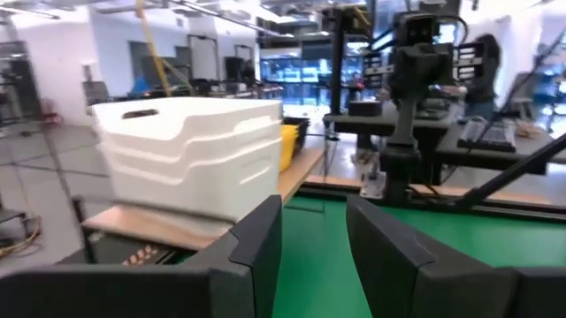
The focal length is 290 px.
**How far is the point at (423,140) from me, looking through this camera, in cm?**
99.9

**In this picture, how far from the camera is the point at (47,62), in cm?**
446.1

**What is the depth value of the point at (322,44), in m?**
5.068

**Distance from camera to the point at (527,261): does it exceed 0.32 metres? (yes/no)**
yes

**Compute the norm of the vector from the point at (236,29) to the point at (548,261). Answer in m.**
5.325

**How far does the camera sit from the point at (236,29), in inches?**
197.1

